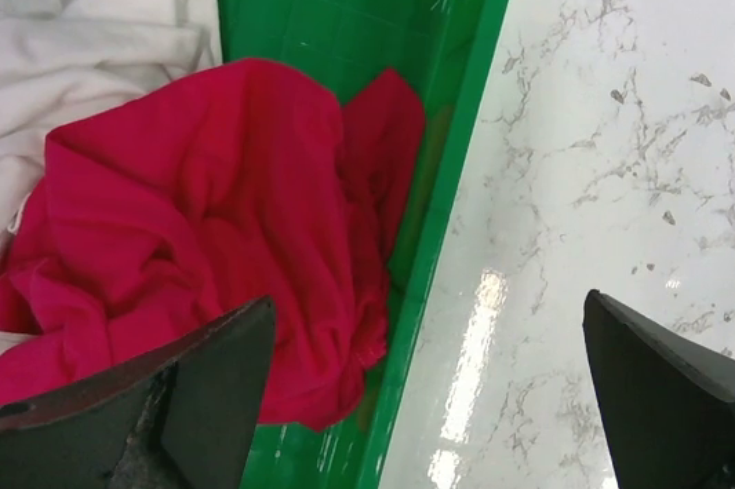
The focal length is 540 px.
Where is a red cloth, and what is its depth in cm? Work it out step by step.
Location: (226, 189)
Edge pixels: (19, 228), (389, 251)
Span in pixels = √((389 - 19)² + (251 - 228)²) = 371 px
Physical span ≈ 15.8 cm
Depth = focal length × physical span / span in pixels = 540 × 15.8 / 371 = 23.0 cm
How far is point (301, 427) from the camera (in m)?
0.301
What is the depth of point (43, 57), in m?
0.206
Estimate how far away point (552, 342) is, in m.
0.335
